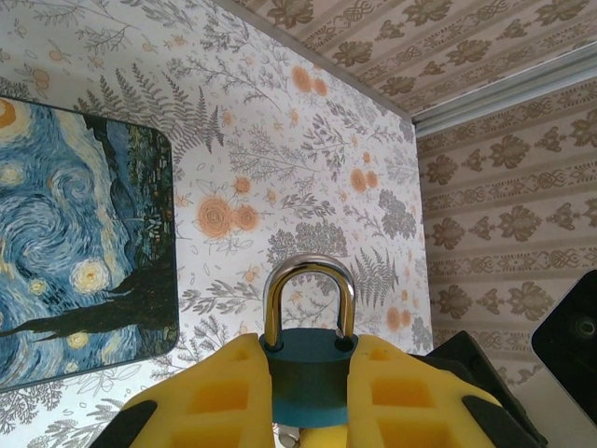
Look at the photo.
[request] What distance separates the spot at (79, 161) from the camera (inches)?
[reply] 9.7 inches
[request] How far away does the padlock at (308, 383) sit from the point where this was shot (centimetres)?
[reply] 8.4 centimetres
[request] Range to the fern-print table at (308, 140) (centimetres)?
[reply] 54.0 centimetres
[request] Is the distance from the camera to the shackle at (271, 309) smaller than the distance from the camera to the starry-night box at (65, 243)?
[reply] yes
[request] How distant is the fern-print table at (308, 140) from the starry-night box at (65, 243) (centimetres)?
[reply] 37.4 centimetres
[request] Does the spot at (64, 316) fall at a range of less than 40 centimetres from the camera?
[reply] yes
